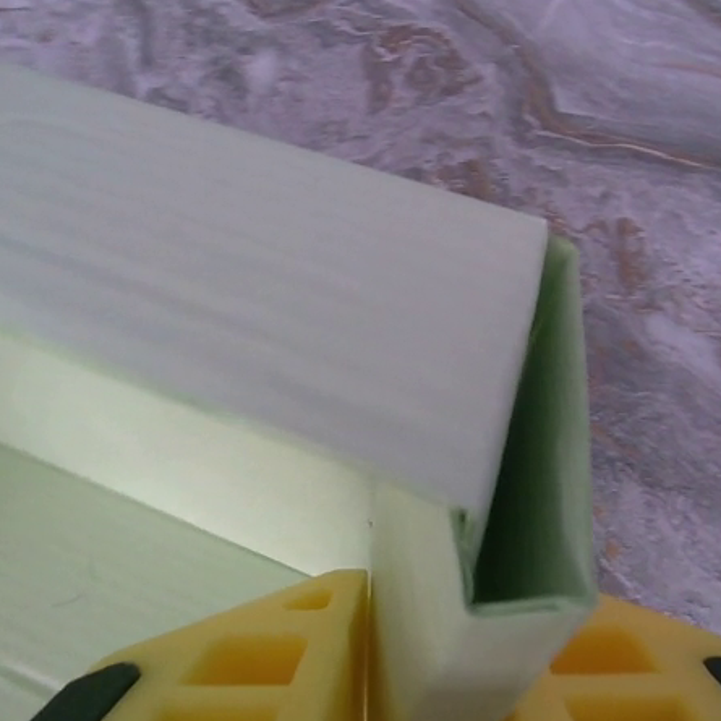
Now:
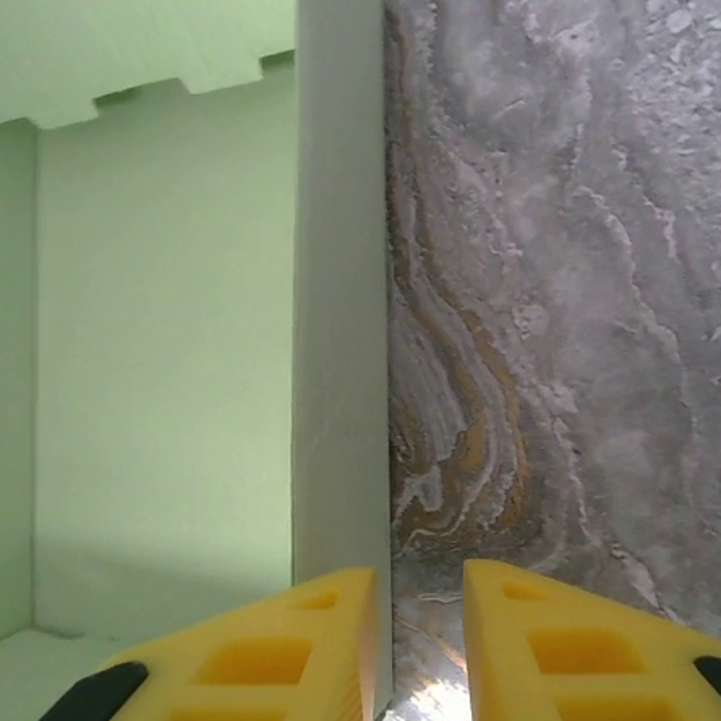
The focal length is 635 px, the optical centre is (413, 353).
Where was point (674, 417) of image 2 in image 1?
out of view
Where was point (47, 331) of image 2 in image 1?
hidden
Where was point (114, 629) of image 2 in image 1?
out of view
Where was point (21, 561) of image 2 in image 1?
out of view
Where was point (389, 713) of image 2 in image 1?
out of view
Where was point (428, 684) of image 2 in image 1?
out of view
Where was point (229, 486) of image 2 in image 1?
out of view
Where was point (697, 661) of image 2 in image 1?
on the gripper
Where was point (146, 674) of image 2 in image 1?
on the gripper
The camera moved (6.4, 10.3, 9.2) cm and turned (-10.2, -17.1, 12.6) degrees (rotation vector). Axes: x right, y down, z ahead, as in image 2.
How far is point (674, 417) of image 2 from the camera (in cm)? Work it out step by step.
Same point in image 1: out of view, so can't triangulate
Depth by eye ~ 10.7 cm
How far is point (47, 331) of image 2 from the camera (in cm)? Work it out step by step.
Same point in image 1: hidden, so can't triangulate
Depth by eye ~ 15.9 cm
